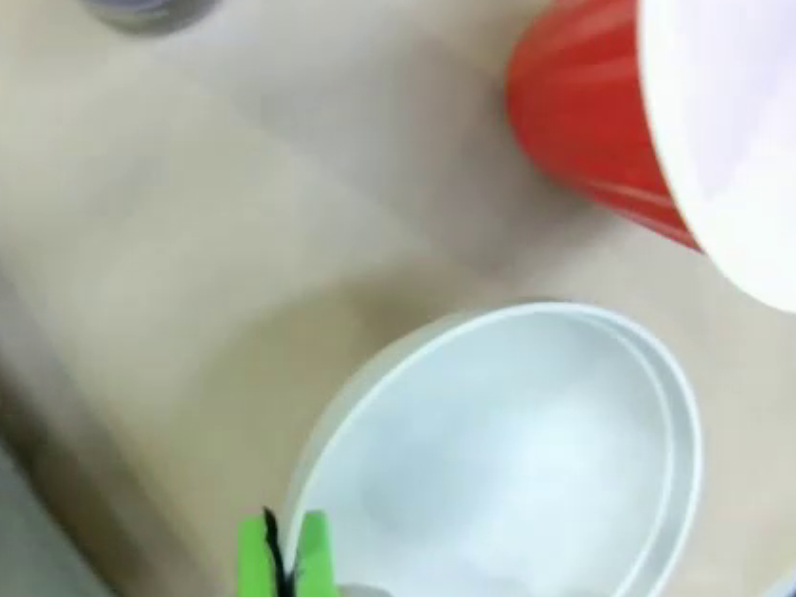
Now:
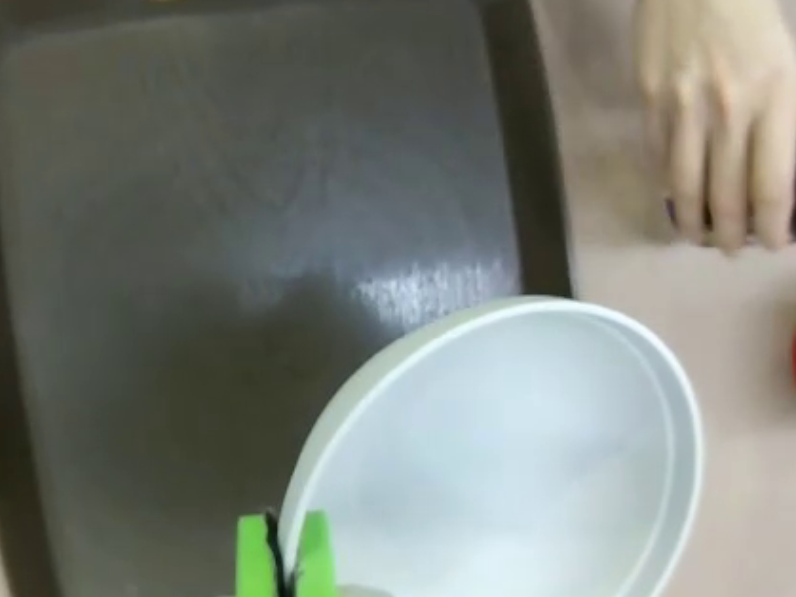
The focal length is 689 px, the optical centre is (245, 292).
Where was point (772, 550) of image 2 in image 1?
[714, 398]
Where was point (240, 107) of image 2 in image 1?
out of view
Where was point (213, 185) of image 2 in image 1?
out of view
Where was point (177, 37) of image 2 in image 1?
out of view
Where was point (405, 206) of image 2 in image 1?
out of view
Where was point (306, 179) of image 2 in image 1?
out of view
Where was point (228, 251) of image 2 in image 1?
out of view
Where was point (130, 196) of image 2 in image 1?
out of view
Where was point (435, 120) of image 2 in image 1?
out of view
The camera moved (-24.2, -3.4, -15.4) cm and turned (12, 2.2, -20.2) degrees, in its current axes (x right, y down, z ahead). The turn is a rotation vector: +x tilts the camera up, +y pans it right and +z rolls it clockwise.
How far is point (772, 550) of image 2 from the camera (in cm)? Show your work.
Same point in image 1: (714, 398)
Lens distortion: too large to triangulate
Estimated depth ≈ 38.5 cm
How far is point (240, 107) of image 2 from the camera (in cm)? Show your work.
Same point in image 1: out of view, so can't triangulate
Estimated depth ≈ 31.4 cm
